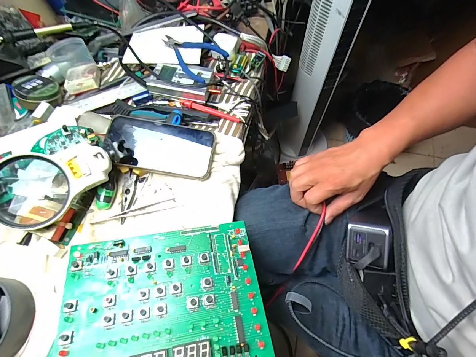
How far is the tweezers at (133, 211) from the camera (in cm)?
36.8
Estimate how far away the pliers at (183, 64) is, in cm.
46.7
